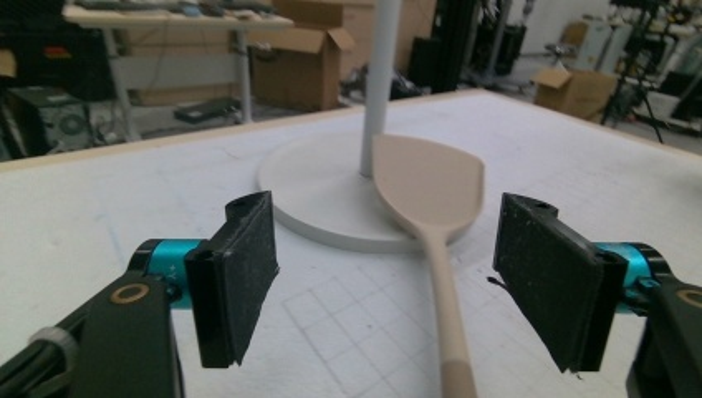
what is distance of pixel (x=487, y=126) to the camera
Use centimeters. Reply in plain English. Close to 53.5 cm.
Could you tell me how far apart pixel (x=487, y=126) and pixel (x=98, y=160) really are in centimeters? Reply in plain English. Approximately 49.3 cm.
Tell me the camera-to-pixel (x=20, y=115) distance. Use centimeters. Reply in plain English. Close to 135.3 cm.
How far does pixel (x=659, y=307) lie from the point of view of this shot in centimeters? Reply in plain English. The camera is 6.2 cm from pixel (x=659, y=307).
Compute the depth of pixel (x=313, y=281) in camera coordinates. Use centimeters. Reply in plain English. 23.6 cm, roughly.
